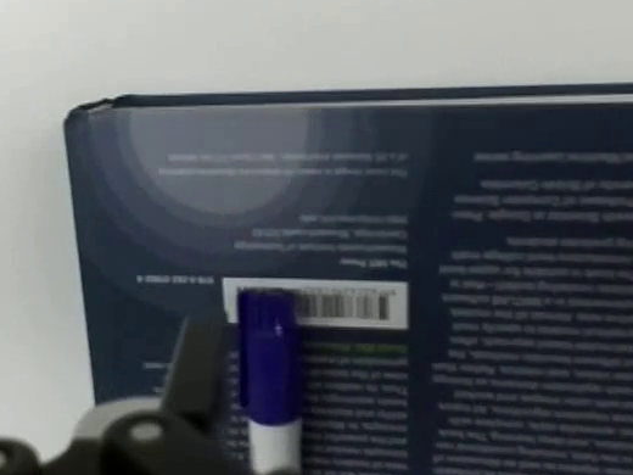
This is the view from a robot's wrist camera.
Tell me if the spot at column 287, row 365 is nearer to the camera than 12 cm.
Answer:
No
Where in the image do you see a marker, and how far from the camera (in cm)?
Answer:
column 270, row 370, 26.0 cm
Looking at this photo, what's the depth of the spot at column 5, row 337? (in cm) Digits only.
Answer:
33.2
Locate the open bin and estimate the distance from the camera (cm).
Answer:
Not in the image
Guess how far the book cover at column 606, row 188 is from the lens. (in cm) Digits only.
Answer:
23.3
